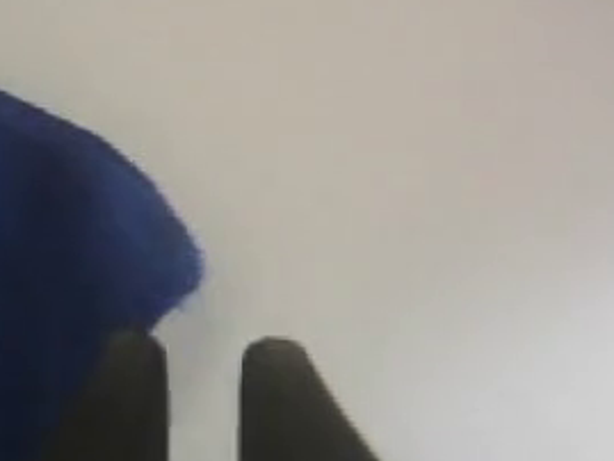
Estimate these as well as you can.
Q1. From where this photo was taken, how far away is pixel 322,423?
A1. The estimated depth of pixel 322,423 from the camera is 0.099m.

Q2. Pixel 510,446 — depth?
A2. The depth of pixel 510,446 is 0.269m.

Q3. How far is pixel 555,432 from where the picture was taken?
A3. Pixel 555,432 lies at roughly 0.277m from the camera.

